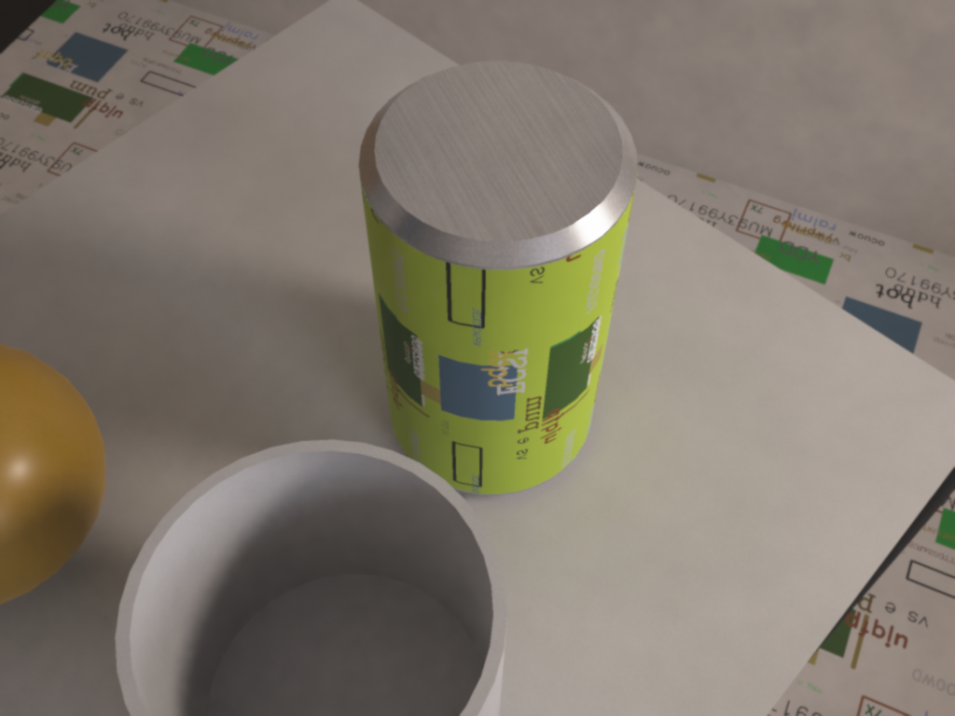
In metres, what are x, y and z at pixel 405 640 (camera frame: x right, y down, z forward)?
(-0.021, 0.081, 0.304)

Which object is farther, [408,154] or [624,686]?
[624,686]

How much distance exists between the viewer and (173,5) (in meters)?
1.238

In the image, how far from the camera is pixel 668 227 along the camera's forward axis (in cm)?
39.4

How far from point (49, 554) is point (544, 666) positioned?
0.140m

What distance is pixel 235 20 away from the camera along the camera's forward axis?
122.1 cm

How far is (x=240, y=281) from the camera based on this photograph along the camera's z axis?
14.92 inches

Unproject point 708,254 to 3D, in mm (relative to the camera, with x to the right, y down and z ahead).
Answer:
(84, -38, 386)

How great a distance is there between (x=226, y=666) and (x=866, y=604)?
2.206 feet

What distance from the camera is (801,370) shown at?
35.9cm

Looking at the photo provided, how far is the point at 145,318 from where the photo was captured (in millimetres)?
370

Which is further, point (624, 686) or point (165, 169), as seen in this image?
point (165, 169)

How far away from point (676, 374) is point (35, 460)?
0.201 meters

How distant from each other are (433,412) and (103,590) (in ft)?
0.375

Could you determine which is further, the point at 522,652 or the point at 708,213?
the point at 708,213

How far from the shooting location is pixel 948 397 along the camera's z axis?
35.4 cm

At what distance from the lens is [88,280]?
379 mm
